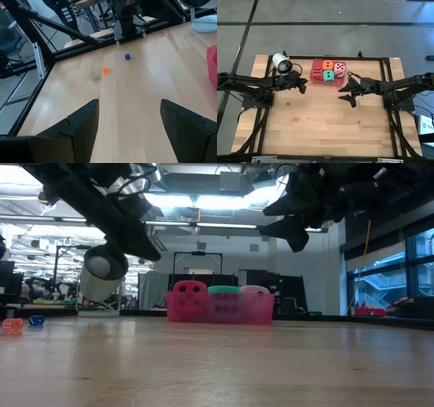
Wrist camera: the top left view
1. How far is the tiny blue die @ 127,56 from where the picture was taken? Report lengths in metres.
0.475 meters
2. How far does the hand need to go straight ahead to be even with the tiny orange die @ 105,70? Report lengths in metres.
0.349 meters
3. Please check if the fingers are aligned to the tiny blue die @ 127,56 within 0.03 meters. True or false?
false
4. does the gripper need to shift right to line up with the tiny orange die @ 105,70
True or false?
false
